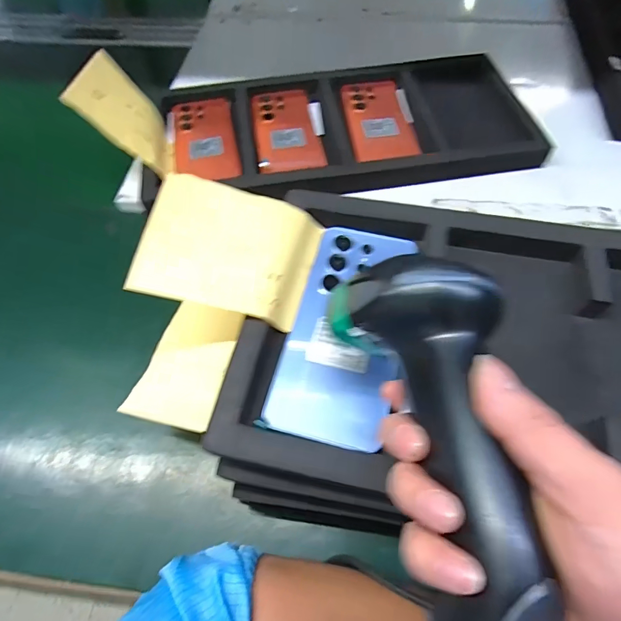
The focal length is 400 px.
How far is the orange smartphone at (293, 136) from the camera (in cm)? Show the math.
Edge pixels: (284, 90), (295, 171)
Actual size across the line of sight ≈ 10.6 cm
Apparent size = sqrt((295 - 284)^2 + (171 - 90)^2) = 82 px
Depth = focal length * actual size / apparent size = 400 * 10.6 / 82 = 51.7 cm
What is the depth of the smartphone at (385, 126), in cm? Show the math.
Edge pixels: (371, 82), (389, 159)
Actual size across the line of sight ≈ 10.6 cm
Apparent size = sqrt((389 - 371)^2 + (159 - 82)^2) = 79 px
Depth = focal length * actual size / apparent size = 400 * 10.6 / 79 = 53.7 cm
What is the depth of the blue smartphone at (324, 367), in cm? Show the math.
Edge pixels: (368, 232), (315, 441)
Actual size across the line of sight ≈ 15.7 cm
Apparent size = sqrt((368 - 315)^2 + (441 - 232)^2) = 216 px
Depth = focal length * actual size / apparent size = 400 * 15.7 / 216 = 29.1 cm
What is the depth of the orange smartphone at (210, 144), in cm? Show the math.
Edge pixels: (211, 99), (211, 180)
Actual size across the line of sight ≈ 10.4 cm
Apparent size = 180 - 99 = 81 px
Depth = focal length * actual size / apparent size = 400 * 10.4 / 81 = 51.4 cm
